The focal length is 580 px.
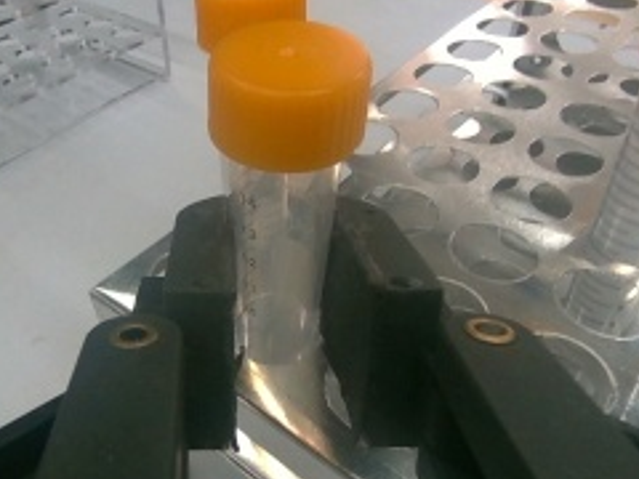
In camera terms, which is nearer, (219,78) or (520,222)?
(219,78)

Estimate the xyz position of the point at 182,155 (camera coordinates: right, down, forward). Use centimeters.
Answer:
(-6.9, -4.2, 28.4)

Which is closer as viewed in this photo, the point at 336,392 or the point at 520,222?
the point at 336,392

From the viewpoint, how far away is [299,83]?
6.1 cm

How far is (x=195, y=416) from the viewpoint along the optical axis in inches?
3.00

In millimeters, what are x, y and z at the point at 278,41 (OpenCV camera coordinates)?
(-5, -23, 68)

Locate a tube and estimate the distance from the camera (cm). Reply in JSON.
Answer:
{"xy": [283, 219], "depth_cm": 7.6}

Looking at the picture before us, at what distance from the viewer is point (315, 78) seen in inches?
2.43

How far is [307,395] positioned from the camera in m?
0.094

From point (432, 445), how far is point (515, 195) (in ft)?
0.285

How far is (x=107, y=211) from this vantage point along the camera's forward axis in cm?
25.1

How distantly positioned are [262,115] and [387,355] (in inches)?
1.46

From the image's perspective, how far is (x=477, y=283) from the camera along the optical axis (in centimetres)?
12.8

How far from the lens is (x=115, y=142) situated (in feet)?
0.954

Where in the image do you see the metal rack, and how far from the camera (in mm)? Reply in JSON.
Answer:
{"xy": [525, 134], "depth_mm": 172}

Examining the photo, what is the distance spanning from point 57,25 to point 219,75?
0.248m

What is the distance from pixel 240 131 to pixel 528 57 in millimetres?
172

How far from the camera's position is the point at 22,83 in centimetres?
26.7

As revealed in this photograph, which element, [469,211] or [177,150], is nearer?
[469,211]
